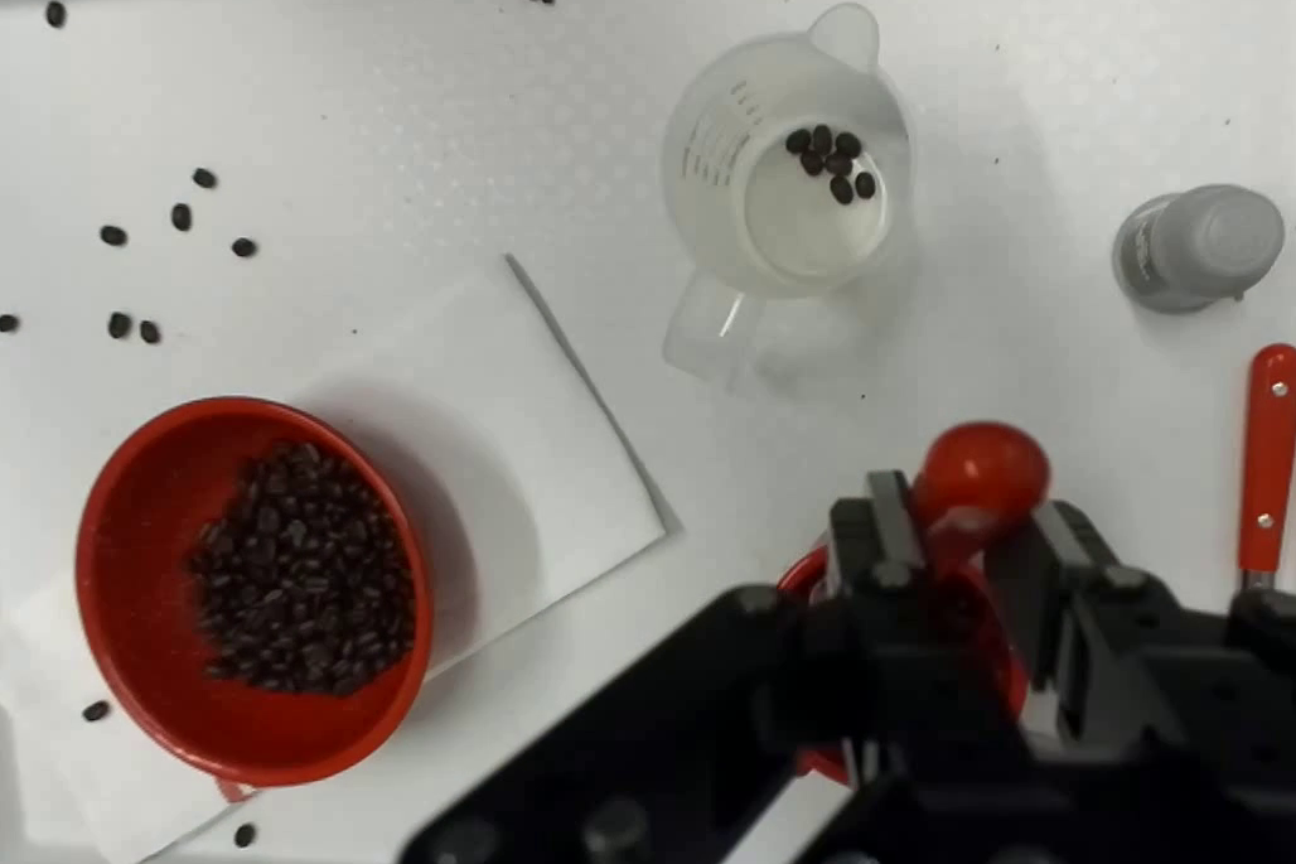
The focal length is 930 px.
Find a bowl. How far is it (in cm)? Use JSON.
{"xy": [159, 551], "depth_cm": 39.6}
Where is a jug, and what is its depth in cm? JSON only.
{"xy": [777, 237], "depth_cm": 37.9}
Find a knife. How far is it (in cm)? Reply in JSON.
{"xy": [1273, 449], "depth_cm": 34.9}
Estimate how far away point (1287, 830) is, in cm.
7.7
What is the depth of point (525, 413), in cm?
40.1
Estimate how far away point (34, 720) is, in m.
0.437
